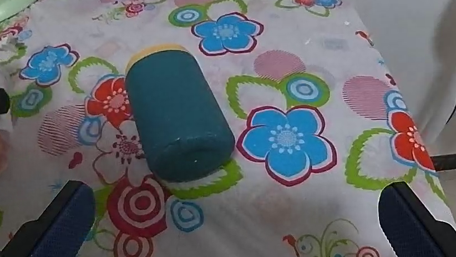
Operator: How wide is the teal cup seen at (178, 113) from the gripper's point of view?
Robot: Around 63 millimeters, I'd say.
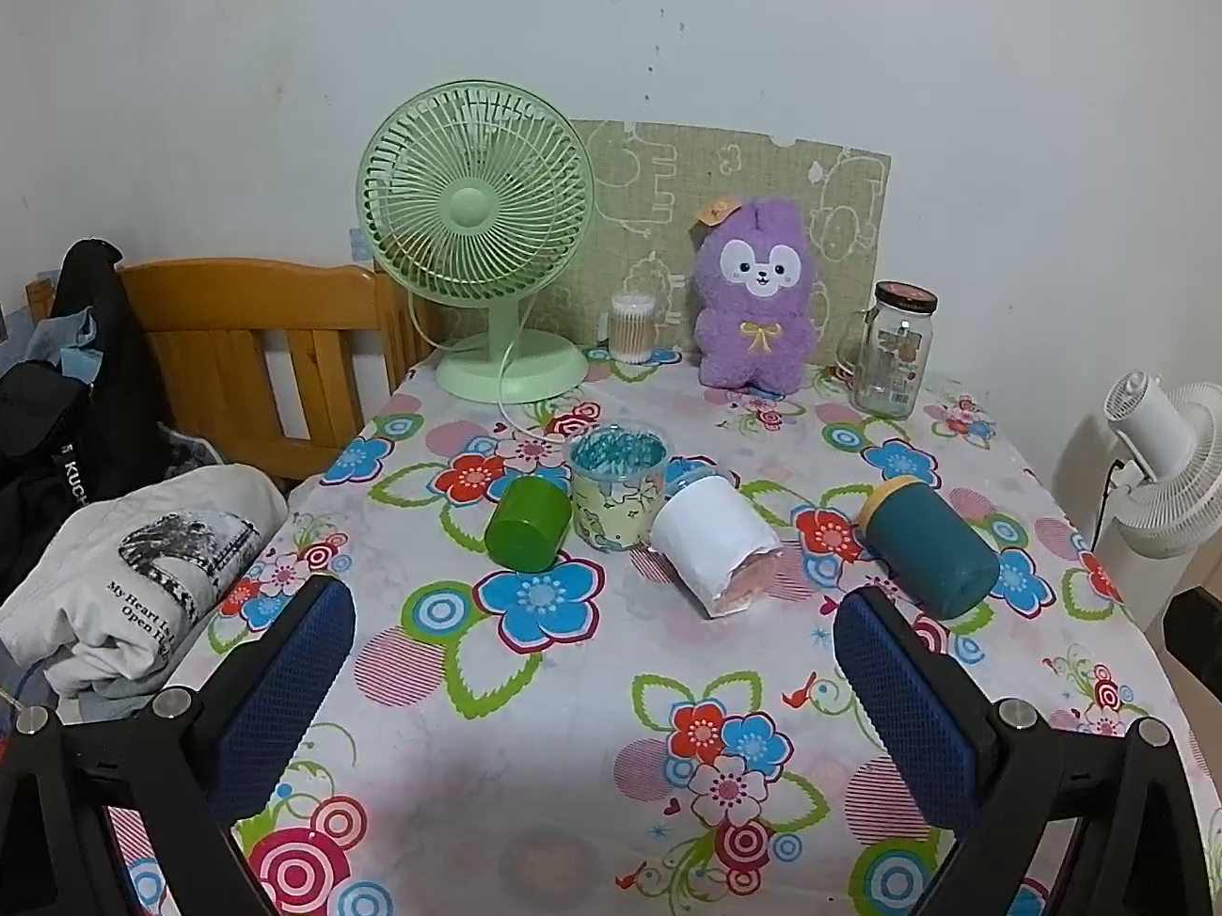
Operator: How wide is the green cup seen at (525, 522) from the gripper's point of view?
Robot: Around 49 millimeters, I'd say.
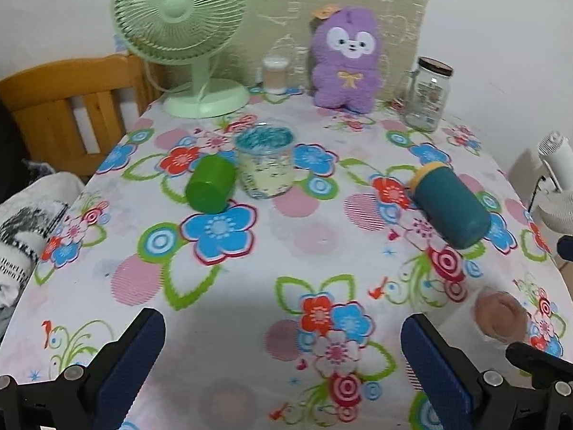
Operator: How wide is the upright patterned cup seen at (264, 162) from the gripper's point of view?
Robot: Around 61 millimeters, I'd say.
